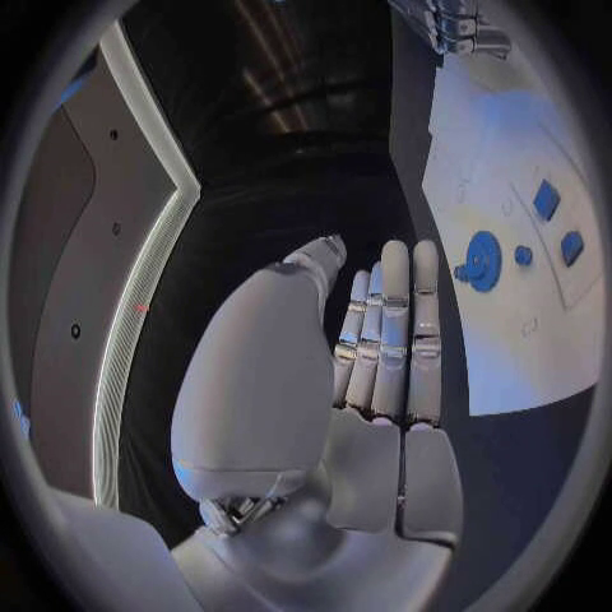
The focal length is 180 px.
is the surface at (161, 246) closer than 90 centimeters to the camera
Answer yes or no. no
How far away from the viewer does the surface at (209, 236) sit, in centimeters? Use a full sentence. Looking through the camera, the surface at (209, 236) is about 106.5 centimeters away.
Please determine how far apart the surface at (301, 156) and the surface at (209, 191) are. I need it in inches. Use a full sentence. The surface at (301, 156) and the surface at (209, 191) sit about 40.7 inches from each other.
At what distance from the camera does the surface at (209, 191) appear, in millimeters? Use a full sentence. In this image, the depth of the surface at (209, 191) is roughly 1396 millimeters.
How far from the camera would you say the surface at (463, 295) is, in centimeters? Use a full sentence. In this image, the depth of the surface at (463, 295) is roughly 19.8 centimeters.
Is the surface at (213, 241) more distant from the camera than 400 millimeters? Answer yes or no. yes
